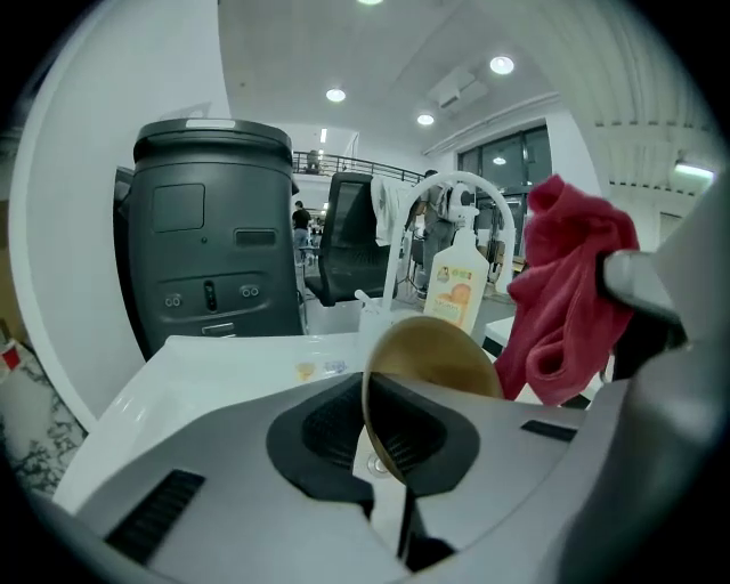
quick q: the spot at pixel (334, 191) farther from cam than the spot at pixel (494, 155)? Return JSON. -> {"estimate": false}
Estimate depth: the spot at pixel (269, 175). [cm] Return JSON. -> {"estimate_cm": 42.9}
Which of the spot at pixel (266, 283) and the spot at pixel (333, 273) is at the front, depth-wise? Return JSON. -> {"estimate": "spot at pixel (266, 283)"}
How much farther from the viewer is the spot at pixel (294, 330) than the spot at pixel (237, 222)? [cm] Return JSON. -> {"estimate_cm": 22.4}
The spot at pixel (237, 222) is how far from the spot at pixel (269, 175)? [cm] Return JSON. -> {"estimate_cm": 17.7}
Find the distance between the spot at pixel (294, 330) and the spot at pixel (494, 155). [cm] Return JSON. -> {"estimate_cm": 713.8}
